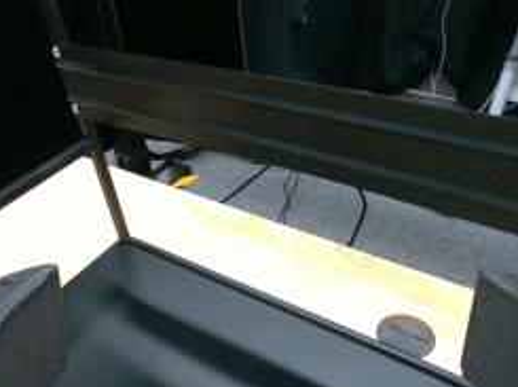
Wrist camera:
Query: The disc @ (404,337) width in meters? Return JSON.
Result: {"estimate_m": 0.043}
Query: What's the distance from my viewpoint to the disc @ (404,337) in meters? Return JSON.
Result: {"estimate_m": 0.372}
